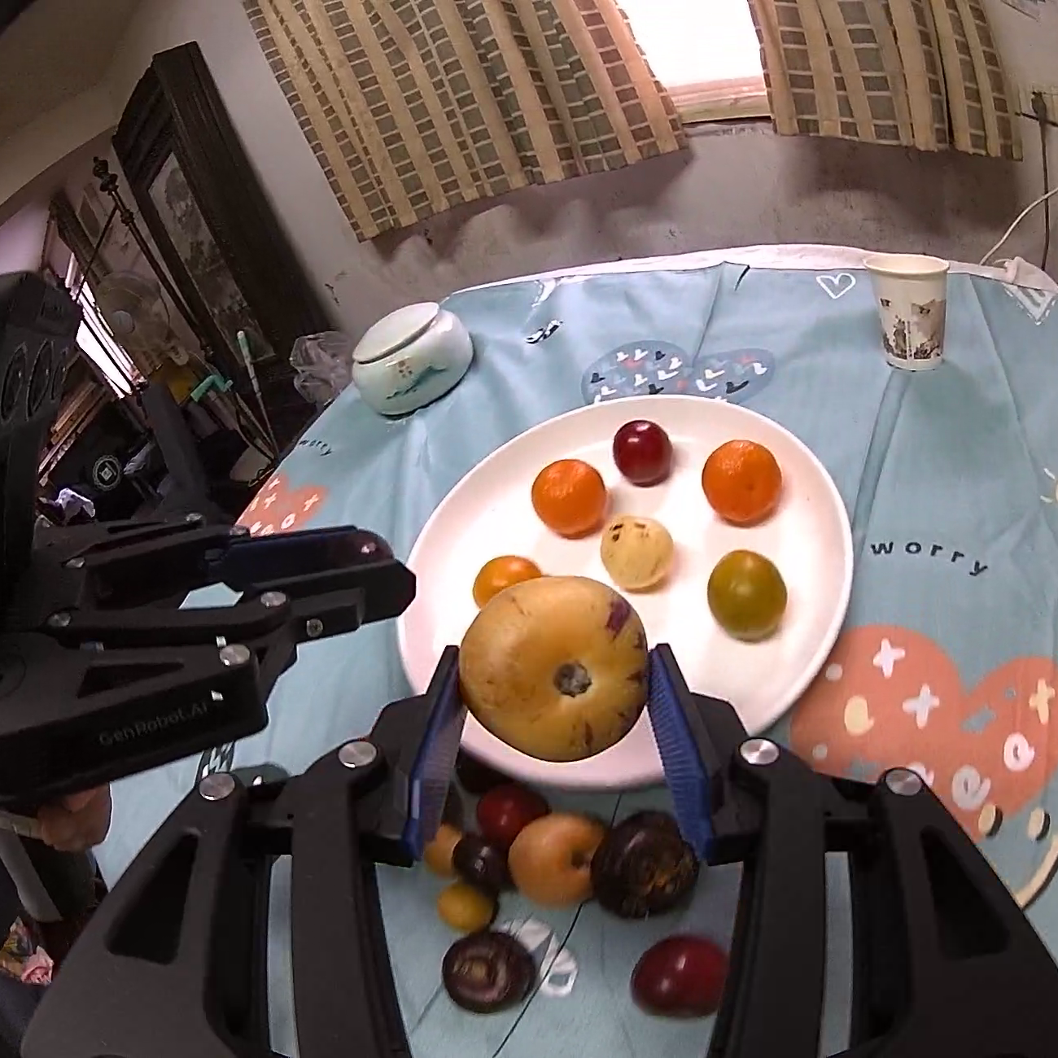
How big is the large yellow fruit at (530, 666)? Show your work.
Real size ~ 4.2 cm
Edges: (460, 660), (646, 676)
Size in pixels = sqrt((646 - 460)**2 + (676 - 660)**2) = 187 px
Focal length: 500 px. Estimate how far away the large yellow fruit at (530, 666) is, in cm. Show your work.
Depth = focal length * real size / size in pixels = 500 * 4.2 / 187 = 11.2 cm
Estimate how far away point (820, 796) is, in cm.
6.4
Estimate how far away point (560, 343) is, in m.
0.488
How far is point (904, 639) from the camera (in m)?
0.198
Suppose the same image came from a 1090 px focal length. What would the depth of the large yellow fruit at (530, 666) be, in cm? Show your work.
Depth = focal length * real size / size in pixels = 1090 * 4.2 / 187 = 24.5 cm
